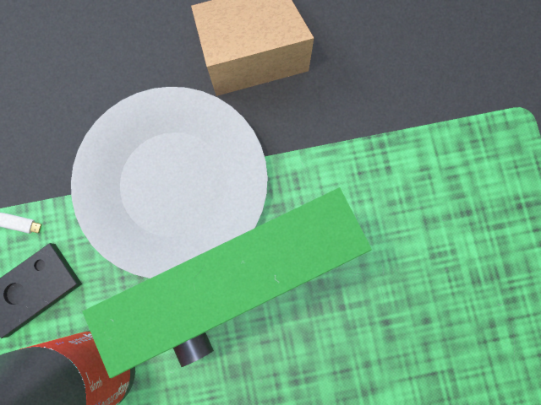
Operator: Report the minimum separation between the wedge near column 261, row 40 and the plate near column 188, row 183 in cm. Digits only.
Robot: 0.7
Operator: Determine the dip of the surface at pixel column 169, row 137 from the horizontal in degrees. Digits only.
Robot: 1
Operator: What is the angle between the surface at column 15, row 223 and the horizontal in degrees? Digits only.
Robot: 1
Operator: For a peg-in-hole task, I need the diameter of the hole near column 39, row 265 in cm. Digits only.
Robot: 0.9
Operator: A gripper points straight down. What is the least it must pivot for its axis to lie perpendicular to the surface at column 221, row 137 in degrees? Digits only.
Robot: 26
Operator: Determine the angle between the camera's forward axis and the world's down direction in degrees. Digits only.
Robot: 9
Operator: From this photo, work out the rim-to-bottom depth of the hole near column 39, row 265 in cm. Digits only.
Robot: 0.4
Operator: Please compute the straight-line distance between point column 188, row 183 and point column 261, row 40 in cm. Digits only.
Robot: 12.9
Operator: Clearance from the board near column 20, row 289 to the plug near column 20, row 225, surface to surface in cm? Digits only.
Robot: 1.5
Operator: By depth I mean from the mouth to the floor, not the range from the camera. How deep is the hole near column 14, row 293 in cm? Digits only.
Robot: 0.5
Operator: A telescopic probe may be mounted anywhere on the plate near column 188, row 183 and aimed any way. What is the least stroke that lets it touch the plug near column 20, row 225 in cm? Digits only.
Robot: 3.8
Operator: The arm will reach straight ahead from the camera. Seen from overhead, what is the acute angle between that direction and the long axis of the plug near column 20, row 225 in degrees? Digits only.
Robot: 74
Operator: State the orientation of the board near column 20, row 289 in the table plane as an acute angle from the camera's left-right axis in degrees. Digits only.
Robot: 36
